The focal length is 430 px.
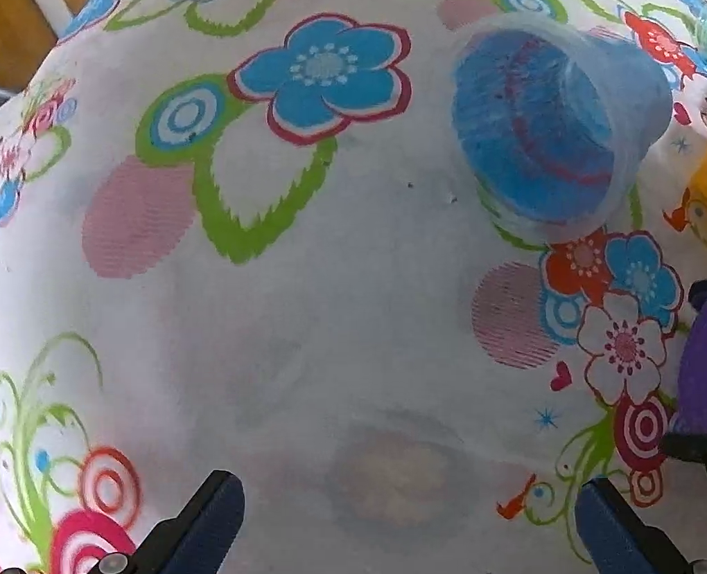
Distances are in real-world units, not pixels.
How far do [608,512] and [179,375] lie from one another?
0.14 metres

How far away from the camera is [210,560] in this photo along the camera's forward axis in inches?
3.23

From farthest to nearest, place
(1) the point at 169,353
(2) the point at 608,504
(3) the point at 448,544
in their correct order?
(1) the point at 169,353 > (3) the point at 448,544 > (2) the point at 608,504

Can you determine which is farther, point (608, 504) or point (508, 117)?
point (508, 117)

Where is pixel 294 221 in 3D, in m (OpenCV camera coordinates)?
(-0.022, -0.024, 0.155)

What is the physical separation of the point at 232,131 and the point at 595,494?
18.8 centimetres

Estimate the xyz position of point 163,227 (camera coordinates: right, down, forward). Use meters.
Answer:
(-0.076, -0.026, 0.158)

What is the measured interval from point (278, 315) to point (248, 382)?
2.5 centimetres

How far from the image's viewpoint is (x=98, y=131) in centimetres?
18.2

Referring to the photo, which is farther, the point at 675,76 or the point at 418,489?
the point at 675,76

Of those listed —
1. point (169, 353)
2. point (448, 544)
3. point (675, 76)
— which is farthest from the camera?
point (675, 76)

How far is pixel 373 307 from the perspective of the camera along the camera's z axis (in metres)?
0.14

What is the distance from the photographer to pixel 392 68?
0.600ft

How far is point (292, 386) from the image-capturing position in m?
0.14

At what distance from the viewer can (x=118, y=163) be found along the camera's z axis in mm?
173

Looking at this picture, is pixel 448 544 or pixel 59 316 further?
pixel 59 316

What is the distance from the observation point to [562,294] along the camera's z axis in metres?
0.14

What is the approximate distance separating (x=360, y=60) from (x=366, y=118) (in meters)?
0.04

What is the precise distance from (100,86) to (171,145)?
0.09m

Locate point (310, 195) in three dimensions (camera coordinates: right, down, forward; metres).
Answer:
(-0.016, -0.035, 0.159)

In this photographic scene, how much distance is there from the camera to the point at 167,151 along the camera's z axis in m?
0.17

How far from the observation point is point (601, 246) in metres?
0.15

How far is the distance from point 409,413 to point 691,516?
0.12 m
